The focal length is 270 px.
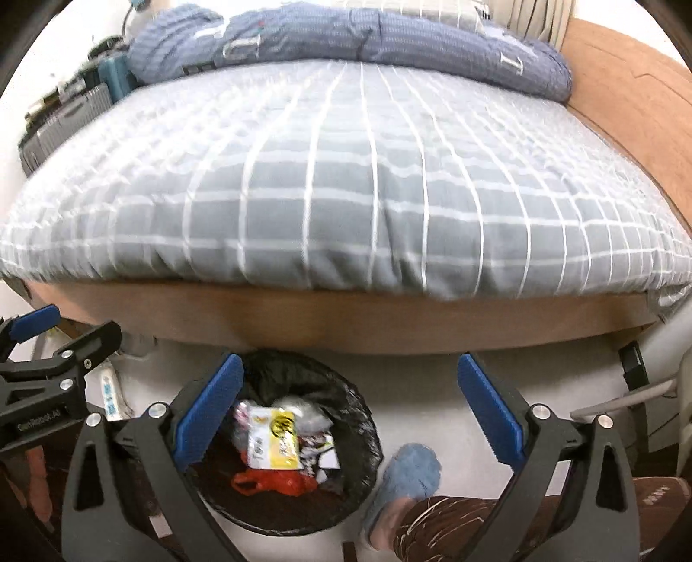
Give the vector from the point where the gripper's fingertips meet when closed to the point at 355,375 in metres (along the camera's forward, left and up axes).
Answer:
(0.483, -0.006, -0.186)

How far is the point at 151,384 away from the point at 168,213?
2.097ft

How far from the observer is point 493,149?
0.259 m

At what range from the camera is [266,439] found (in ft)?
1.218

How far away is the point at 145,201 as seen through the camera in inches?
6.94

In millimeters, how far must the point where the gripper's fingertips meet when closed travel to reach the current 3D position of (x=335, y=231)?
91

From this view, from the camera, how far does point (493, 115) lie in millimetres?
361

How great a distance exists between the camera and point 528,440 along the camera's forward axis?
0.188ft

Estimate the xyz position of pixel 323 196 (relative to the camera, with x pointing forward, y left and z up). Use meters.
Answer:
(0.181, 0.020, 0.060)

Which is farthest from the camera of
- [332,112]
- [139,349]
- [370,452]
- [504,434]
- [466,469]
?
[139,349]

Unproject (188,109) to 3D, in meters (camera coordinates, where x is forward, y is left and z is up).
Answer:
(0.316, 0.276, 0.291)

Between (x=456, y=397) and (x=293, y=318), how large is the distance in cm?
50.1

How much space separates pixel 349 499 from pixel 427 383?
396mm

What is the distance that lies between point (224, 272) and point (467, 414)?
0.625 m

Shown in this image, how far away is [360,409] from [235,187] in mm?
304

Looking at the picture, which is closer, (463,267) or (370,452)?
(463,267)

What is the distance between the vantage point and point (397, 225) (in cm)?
18.9

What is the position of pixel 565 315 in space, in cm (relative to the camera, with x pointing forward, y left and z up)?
(31.4, -32.9, -5.1)

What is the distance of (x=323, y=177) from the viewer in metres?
0.184

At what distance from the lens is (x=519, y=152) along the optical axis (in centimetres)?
26.5

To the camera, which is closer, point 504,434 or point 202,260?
point 504,434

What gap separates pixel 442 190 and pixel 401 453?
1.742 ft

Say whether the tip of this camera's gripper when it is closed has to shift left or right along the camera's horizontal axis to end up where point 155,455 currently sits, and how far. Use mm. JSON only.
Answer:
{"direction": "left", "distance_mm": 52}

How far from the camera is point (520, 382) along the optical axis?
0.601 metres

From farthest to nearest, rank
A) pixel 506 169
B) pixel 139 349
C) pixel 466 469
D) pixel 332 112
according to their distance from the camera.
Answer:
pixel 139 349
pixel 466 469
pixel 332 112
pixel 506 169

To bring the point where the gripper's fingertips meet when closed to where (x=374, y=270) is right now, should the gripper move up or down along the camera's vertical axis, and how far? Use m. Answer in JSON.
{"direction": "up", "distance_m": 0.045}

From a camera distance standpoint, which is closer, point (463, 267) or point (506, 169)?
point (463, 267)
